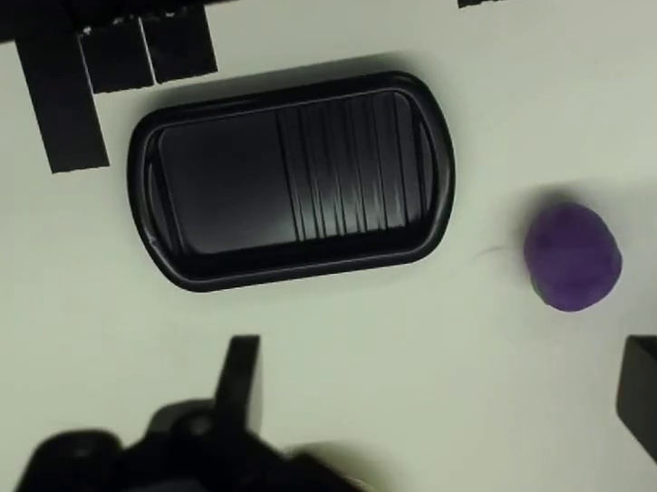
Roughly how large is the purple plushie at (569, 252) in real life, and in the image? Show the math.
Actual size ~ 8.8 cm
Edges: (550, 205), (592, 305)
Size in the image = sqrt((592 - 550)**2 + (305 - 205)**2) = 108 px
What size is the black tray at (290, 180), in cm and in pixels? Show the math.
Actual size ~ 26.4 cm
Edges: (133, 208), (452, 159)
Size in the image = sqrt((452 - 133)**2 + (208 - 159)**2) = 323 px
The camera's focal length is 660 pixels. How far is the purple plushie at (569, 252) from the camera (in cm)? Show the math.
Depth = focal length * actual size / size in the image = 660 * 8.8 / 108 = 53.8 cm
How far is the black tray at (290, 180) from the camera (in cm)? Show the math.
Depth = focal length * actual size / size in the image = 660 * 26.4 / 323 = 53.9 cm
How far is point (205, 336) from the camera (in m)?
0.615
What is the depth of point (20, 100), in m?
0.539
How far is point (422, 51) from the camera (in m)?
0.516
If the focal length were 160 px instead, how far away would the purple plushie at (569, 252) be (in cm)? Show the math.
Depth = focal length * actual size / size in the image = 160 * 8.8 / 108 = 13.0 cm
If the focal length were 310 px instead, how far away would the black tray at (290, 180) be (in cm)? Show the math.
Depth = focal length * actual size / size in the image = 310 * 26.4 / 323 = 25.3 cm
